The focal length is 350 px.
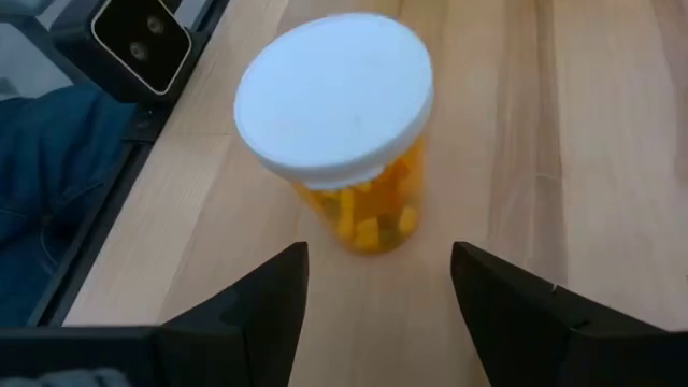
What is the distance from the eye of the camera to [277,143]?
0.235 feet

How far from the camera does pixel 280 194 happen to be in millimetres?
146

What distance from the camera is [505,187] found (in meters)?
0.125

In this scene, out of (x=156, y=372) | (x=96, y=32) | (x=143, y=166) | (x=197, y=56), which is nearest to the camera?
(x=156, y=372)

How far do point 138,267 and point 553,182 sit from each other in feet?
0.542

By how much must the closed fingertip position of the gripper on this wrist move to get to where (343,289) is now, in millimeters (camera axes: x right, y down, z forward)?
(-11, 14, 12)

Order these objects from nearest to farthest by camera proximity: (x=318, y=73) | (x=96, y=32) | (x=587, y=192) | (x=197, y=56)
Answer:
(x=318, y=73)
(x=587, y=192)
(x=96, y=32)
(x=197, y=56)

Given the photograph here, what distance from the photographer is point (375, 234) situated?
109 millimetres

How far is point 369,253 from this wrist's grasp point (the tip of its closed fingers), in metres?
0.015

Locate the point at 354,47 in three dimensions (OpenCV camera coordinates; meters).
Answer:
(0.002, -0.034, 0.080)

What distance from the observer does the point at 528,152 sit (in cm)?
12.9

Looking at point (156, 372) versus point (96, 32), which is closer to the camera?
point (156, 372)

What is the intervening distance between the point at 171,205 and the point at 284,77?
104mm

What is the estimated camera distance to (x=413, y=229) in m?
0.122

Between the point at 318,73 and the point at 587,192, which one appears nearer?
the point at 318,73

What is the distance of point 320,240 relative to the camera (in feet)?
0.432

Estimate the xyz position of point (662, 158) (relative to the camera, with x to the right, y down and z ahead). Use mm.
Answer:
(107, -12, 117)

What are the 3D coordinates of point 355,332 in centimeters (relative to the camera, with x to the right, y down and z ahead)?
(0.3, 4.5, 11.4)

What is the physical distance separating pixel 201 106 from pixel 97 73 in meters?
0.046

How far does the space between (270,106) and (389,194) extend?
0.035 meters

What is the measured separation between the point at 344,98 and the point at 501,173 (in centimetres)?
8.0

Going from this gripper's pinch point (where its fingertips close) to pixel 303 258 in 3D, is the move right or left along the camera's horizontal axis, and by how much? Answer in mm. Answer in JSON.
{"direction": "left", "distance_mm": 22}

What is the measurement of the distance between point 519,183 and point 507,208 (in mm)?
11

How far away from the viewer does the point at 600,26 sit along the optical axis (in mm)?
147

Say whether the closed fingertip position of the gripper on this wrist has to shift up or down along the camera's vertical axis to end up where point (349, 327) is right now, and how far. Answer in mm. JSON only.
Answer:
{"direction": "down", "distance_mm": 25}

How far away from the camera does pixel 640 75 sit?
0.435 feet

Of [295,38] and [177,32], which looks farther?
[177,32]
